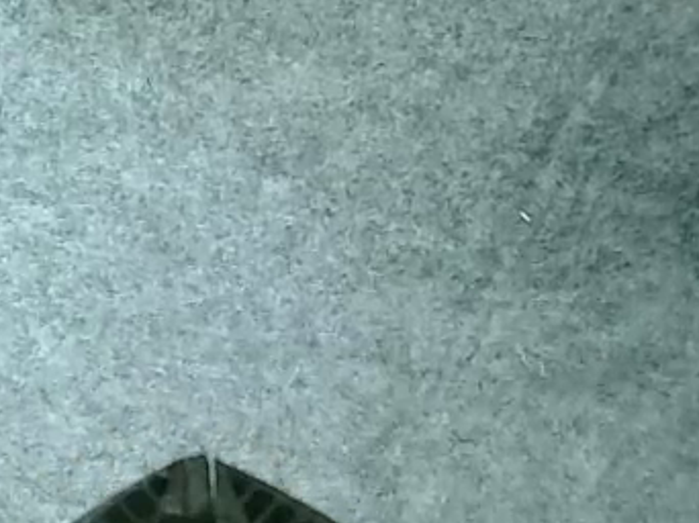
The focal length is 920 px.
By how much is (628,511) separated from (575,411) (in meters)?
0.031

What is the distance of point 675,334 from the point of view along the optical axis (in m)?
0.250

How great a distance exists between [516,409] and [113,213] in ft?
0.406

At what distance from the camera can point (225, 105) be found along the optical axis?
0.253 metres

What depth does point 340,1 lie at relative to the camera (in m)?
0.250

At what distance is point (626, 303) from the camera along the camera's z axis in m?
0.250

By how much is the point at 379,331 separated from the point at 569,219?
0.190 feet

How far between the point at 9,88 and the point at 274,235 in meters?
0.085

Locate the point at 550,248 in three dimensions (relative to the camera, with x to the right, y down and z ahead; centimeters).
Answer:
(5.3, -0.3, 25.1)

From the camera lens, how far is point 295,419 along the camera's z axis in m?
0.256

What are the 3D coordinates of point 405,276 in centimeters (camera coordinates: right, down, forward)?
(1.5, 0.4, 25.2)

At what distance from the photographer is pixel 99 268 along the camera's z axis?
10.12 inches

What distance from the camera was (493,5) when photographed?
24.8 centimetres

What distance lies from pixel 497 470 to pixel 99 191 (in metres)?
0.135

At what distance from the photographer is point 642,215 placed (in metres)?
0.249

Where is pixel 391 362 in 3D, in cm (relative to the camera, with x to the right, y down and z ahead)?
(1.2, 2.8, 25.4)

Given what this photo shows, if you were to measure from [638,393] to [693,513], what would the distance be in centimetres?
3.6

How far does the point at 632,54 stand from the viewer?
0.247 meters
